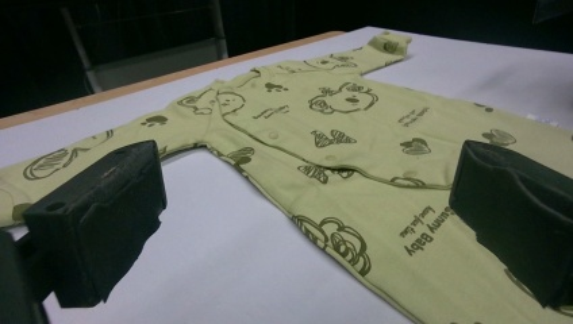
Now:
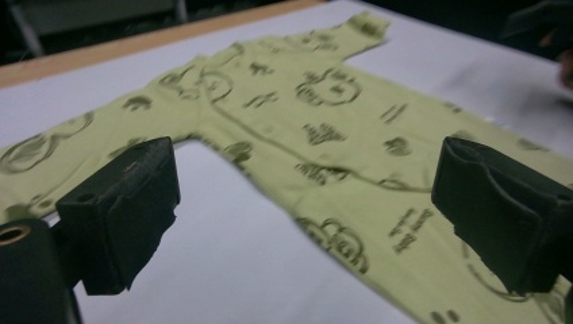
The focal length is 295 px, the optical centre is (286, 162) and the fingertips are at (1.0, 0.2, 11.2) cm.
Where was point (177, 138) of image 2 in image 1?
[183, 146]
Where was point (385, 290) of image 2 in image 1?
[390, 296]
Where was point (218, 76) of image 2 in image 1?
[232, 95]
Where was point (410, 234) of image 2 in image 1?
[426, 233]
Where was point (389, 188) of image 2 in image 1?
[403, 186]
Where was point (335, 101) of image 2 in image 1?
[349, 110]
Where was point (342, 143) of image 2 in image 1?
[351, 146]
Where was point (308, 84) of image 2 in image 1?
[322, 96]
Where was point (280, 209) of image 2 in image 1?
[276, 208]
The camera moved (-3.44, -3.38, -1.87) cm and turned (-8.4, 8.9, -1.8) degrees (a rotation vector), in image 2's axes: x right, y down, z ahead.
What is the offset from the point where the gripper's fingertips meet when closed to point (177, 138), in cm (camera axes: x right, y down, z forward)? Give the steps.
In image 1: (183, 146)
Lens distortion: small
Without the rotation = (183, 146) rotated by (8.4, -8.9, 1.8) degrees = (127, 95)
Disparity in x = 127 - 177 = -50 px
Pixels from centre = 127 - 286 = -159 px
Depth = (focal length × move right - pixels from centre × move ahead) / disparity = (295 × (-3.44) - (-159) × (-1.87)) / (-50) = (-1014.8 - 297.33) / (-50) = -1312.13 / (-50) = 26.2 cm
Right of the camera = (x - centre x) × depth / focal length = (177 - 286) × 26.2 / 295 = -9.7 cm
Down from the camera = (y - centre y) × depth / focal length = (138 - 162) × 26.2 / 295 = -2.1 cm
Offset = (right, down, depth) - fingertips = (-9.7, -2.1, 26.2) - (1.0, 0.2, 11.2) = (-10.7, -2.3, 15.0) cm
Would closing now pinch that exact spot? no
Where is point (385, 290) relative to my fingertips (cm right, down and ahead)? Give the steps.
In image 1: (390, 296)
Lens distortion: small
Without the rotation = (390, 296) rotated by (8.4, -8.9, 1.8) degrees = (334, 245)
Disparity in x = 334 - 385 = -51 px
Pixels from centre = 334 - 286 = 48 px
Depth = (focal length × move right - pixels from centre × move ahead) / disparity = (295 × (-3.44) - 48 × (-1.87)) / (-51) = (-1014.8 - (-89.76)) / (-51) = -925.04 / (-51) = 18.1 cm
Right of the camera = (x - centre x) × depth / focal length = (385 - 286) × 18.1 / 295 = 6.1 cm
Down from the camera = (y - centre y) × depth / focal length = (290 - 162) × 18.1 / 295 = 7.9 cm
Offset = (right, down, depth) - fingertips = (6.1, 7.9, 18.1) - (1.0, 0.2, 11.2) = (5.1, 7.7, 6.9) cm
Would closing now pinch that exact spot? no
